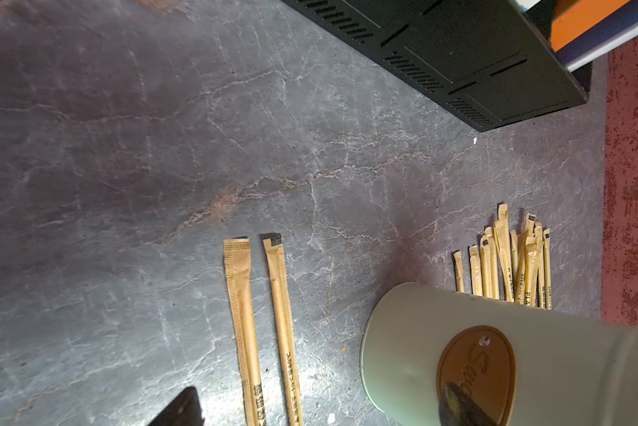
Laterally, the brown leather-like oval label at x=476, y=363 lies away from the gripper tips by 8 centimetres right.
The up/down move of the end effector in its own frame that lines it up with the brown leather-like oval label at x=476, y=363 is 4 centimetres down.
